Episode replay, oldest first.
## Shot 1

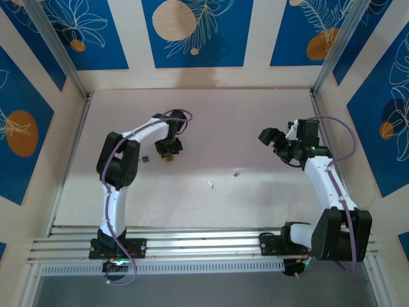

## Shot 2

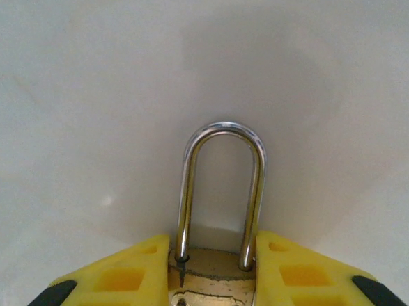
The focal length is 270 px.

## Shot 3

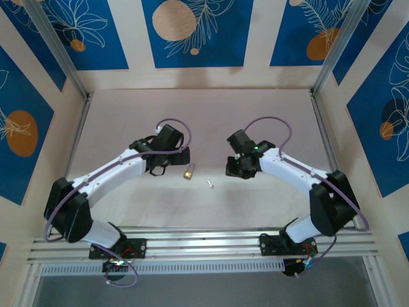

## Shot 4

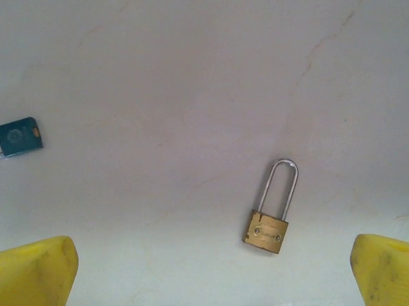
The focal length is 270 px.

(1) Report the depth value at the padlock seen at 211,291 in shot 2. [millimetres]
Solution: 78
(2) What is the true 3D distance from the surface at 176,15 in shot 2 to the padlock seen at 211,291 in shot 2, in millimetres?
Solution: 76
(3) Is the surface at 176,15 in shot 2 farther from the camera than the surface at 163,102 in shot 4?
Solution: nope
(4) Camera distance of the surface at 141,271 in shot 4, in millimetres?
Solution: 211
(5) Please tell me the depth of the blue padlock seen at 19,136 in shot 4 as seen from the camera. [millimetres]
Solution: 203
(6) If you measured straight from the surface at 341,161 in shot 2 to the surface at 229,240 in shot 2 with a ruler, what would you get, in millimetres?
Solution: 43
